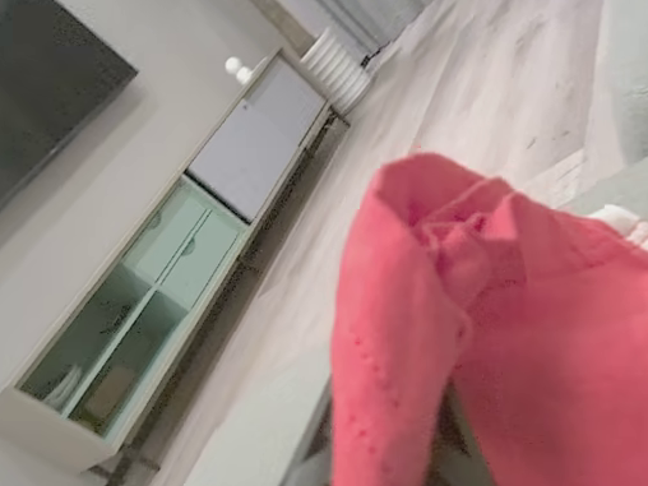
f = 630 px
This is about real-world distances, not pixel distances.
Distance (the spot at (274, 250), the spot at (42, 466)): 1.16 m
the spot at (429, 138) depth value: 1.99 m
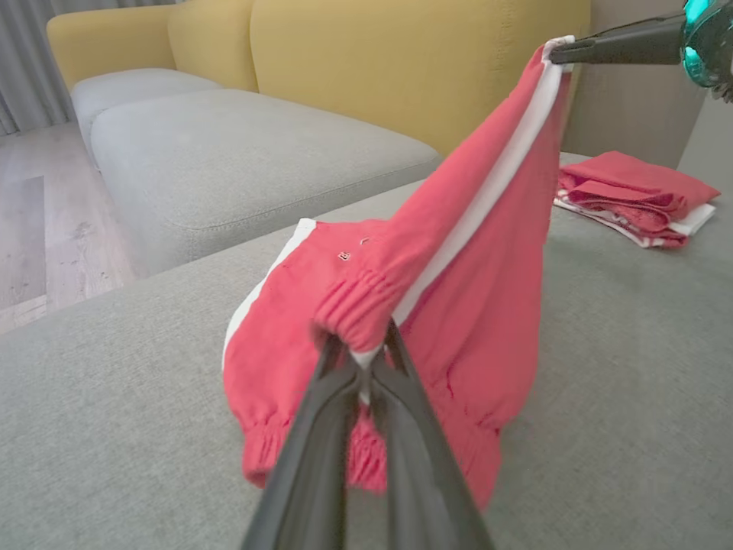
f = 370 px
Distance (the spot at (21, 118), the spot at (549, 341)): 3.68 m
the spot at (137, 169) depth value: 0.72 m
